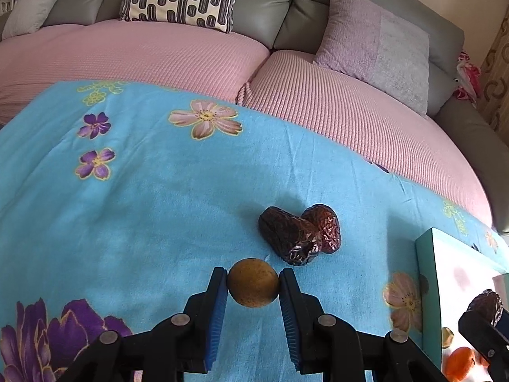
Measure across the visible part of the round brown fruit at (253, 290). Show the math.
Physical size ≈ 2.5 cm
Opposite edges: (253, 258), (253, 308)
Apparent size = 308 − 258 = 50 px
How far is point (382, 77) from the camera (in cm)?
53.2
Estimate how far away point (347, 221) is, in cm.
23.6
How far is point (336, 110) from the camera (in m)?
0.392
